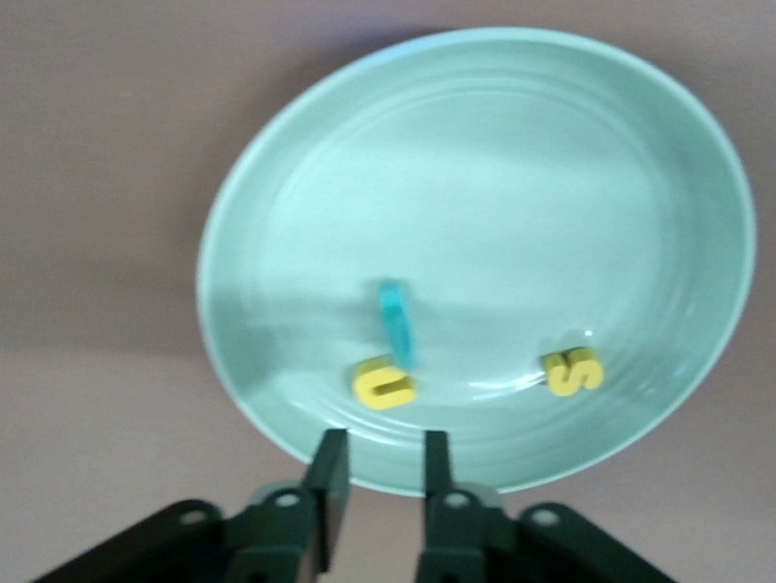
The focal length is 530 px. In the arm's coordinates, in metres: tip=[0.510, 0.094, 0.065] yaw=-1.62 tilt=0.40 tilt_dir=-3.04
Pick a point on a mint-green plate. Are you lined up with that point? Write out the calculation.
Mint-green plate: pixel (550, 196)
Spot straight below the gripper: (386, 343)
Gap right in the picture ≈ 0.063 m
Gap up in the picture ≈ 0.062 m
Picture right, in the arm's axes = (cos(yaw), sin(yaw)) = (cos(-1.62), sin(-1.62)) = (-0.049, -0.999)
Picture up, in the arm's axes = (-sin(yaw), cos(yaw)) = (0.999, -0.049)
Move = gap right * picture right + gap up * picture up = 0.063 * (-0.049, -0.999) + 0.062 * (0.999, -0.049) = (0.059, -0.066) m
Goal = tip + move = (0.510, 0.094) + (0.059, -0.066) = (0.569, 0.028) m
Length of the move = sqrt(0.059^2 + (-0.066)^2) = 0.089 m
Lined up (within 0.02 m)? 0.089 >= 0.02, so no
